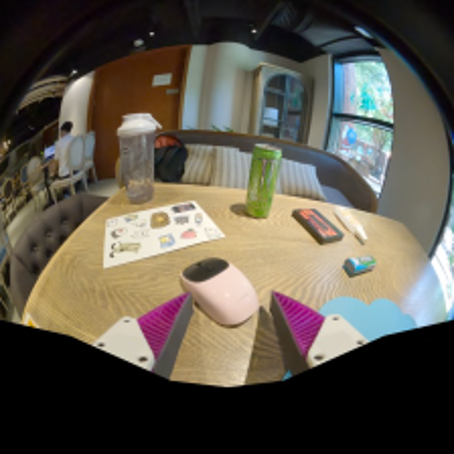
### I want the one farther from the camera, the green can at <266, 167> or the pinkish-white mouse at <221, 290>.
The green can, by depth.

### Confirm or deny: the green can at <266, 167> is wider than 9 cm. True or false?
false

